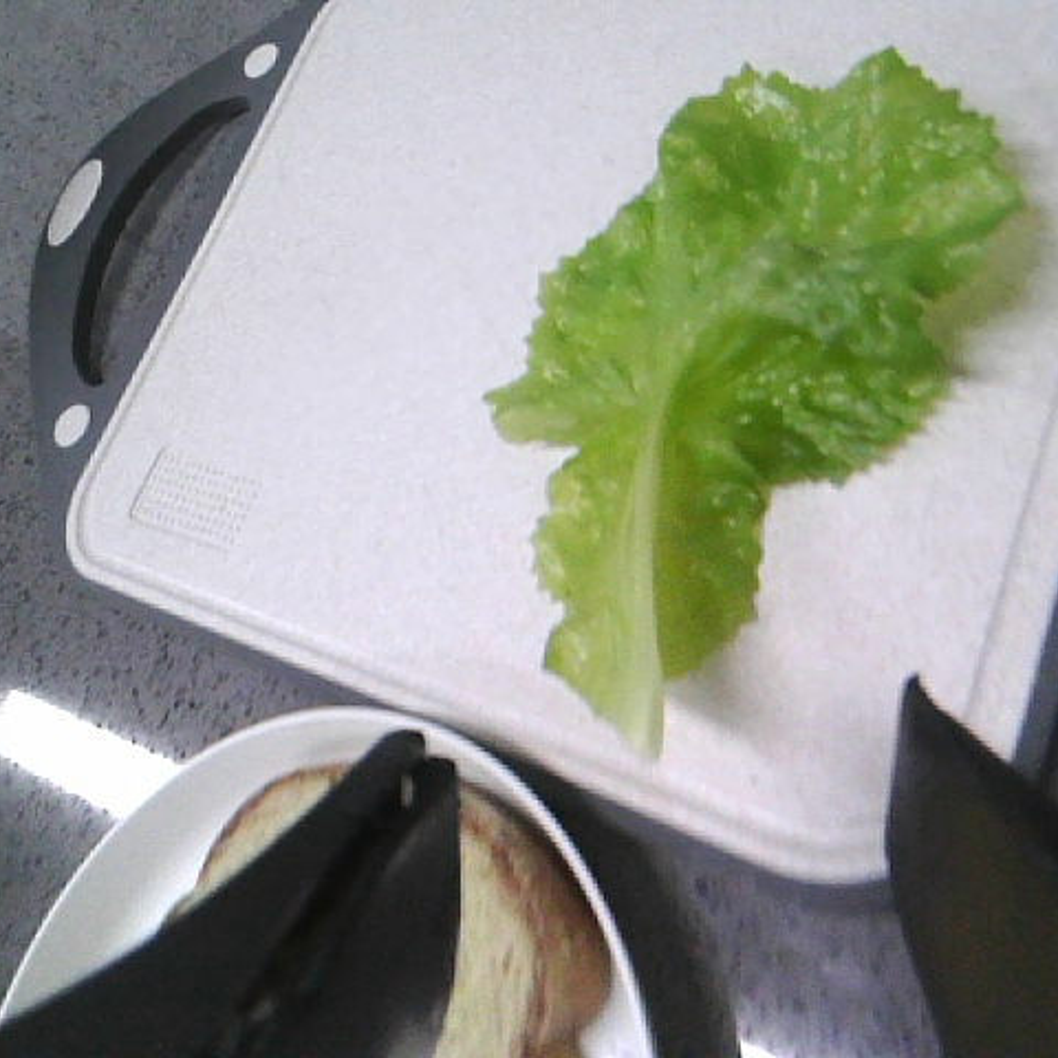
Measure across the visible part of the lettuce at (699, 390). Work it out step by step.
Physical span ≈ 14.1 cm
Endpoints: (544, 585), (940, 89)
Apparent span = √((940 − 544)² + (585 − 89)²) = 635 px
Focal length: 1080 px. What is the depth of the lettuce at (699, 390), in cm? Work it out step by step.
Depth = focal length × physical span ÷ apparent span = 1080 × 14.1 ÷ 635 = 24.0 cm
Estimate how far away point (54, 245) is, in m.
0.390
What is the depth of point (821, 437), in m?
0.241
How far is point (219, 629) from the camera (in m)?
0.302
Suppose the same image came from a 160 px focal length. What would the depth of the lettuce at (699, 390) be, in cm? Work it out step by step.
Depth = focal length × physical span ÷ apparent span = 160 × 14.1 ÷ 635 = 3.6 cm
